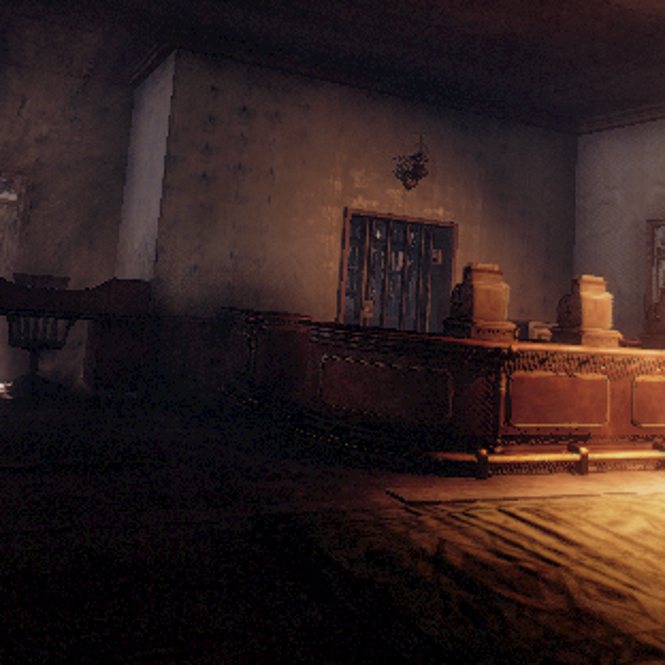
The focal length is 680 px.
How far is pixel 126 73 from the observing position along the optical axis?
841 cm

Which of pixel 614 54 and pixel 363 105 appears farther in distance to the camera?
pixel 363 105

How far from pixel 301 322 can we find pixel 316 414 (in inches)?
29.7

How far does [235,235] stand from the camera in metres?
7.45

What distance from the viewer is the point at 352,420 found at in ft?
18.5

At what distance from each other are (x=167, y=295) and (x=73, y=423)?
185 centimetres

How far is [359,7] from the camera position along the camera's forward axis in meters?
6.05

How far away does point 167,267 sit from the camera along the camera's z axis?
7.11m

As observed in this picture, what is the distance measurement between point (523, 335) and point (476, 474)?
3.53 m

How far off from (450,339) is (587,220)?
5.38m

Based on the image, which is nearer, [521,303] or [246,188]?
[246,188]

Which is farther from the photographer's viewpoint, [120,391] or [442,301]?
[442,301]

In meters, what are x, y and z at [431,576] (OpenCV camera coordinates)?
(0.42, 1.06, 3.41)

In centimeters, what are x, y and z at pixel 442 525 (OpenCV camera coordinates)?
(58, 102, 416)

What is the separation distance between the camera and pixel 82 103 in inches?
325

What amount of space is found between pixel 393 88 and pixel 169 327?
3.98 meters

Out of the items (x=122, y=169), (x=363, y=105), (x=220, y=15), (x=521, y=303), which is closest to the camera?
(x=220, y=15)

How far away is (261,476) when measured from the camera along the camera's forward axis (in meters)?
4.84

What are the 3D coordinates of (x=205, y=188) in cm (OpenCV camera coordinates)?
(-139, -157, 722)

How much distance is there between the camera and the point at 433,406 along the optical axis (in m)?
5.46

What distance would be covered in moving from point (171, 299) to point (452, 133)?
4290 mm

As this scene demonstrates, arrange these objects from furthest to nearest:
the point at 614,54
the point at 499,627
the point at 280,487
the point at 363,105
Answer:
the point at 363,105 > the point at 614,54 > the point at 280,487 > the point at 499,627

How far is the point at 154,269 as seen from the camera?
7045 mm
